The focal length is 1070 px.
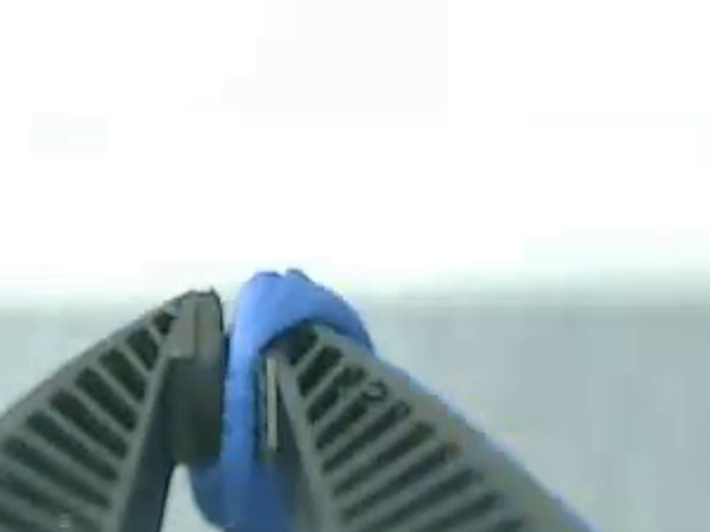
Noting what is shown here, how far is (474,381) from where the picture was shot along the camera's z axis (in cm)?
56.3

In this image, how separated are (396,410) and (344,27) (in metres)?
0.46

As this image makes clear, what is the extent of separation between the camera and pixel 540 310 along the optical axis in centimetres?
60.7

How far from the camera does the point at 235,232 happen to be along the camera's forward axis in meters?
0.63

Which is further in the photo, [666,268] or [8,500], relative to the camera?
[666,268]

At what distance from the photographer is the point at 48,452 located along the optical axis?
3.90 inches

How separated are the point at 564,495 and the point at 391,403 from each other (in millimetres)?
413

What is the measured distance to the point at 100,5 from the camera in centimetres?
54.0

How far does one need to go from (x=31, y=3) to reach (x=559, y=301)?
0.33m

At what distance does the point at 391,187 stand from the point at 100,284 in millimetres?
184

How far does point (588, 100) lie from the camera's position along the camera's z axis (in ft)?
1.88

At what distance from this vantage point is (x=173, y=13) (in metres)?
0.54

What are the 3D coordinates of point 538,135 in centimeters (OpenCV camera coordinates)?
(10.0, -7.1, 58.8)

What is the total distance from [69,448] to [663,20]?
499 millimetres

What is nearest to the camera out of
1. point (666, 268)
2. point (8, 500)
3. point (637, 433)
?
point (8, 500)

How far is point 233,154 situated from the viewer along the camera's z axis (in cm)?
59.7

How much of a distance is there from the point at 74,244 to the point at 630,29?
0.34m

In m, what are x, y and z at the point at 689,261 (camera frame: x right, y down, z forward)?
(0.192, -0.004, 0.630)

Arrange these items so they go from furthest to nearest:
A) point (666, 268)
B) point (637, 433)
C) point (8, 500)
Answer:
1. point (666, 268)
2. point (637, 433)
3. point (8, 500)

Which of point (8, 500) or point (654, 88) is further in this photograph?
point (654, 88)

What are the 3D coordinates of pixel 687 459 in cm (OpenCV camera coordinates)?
(15.4, 8.9, 52.0)

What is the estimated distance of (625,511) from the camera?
1.629 feet

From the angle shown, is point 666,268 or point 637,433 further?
point 666,268
